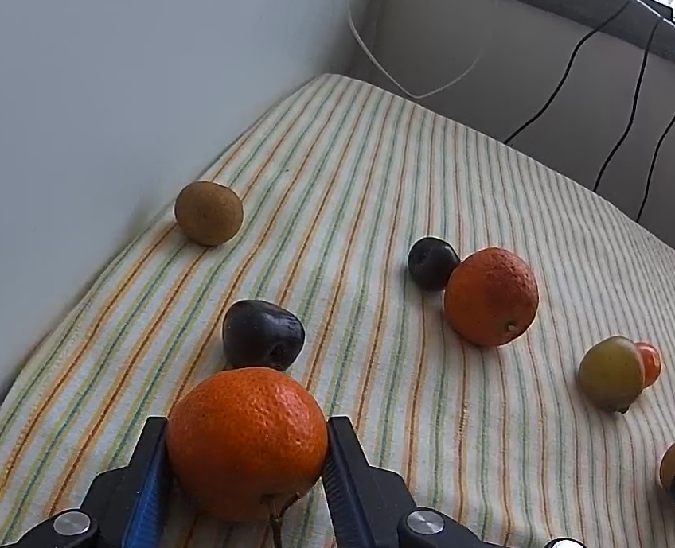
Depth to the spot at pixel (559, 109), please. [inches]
Maybe 19.3 in.

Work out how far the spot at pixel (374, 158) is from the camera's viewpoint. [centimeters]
Somewhere near 28.8 cm.

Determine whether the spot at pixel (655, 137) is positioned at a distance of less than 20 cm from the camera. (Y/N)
N

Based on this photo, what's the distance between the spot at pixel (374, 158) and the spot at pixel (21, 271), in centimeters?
About 21.5 cm.

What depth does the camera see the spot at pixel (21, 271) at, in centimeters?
Approximately 11.5 cm.

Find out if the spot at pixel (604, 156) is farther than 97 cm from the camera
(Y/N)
N

